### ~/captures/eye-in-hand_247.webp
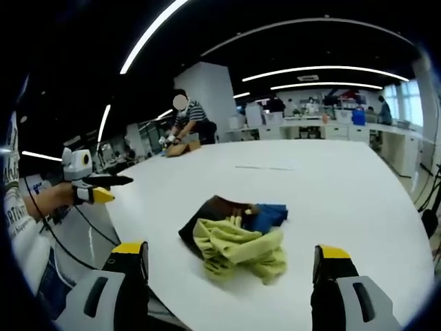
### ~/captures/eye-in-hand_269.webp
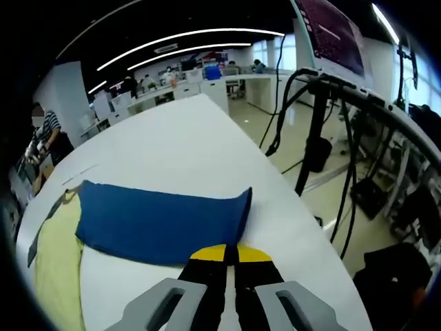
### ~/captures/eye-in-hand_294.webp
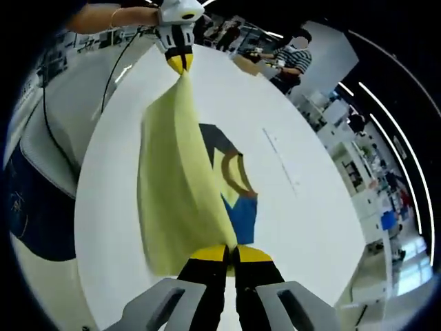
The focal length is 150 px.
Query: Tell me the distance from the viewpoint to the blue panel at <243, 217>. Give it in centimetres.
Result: ~29.0 cm
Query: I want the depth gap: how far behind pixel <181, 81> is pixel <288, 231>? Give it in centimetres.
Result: ~9.8 cm
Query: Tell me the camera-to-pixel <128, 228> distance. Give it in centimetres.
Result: ~19.1 cm
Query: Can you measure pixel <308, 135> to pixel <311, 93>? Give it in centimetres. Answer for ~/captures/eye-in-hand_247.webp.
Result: ~184.3 cm
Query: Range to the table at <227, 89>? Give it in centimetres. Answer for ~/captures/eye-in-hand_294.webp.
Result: ~61.1 cm
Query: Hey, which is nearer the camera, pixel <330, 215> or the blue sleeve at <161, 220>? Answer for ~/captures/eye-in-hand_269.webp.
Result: The blue sleeve at <161, 220>
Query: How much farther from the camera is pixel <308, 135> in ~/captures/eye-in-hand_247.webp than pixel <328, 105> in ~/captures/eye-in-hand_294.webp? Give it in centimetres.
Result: 215.9 cm
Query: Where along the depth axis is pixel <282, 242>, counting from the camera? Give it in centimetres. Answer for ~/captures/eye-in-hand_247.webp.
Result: ~23.3 cm
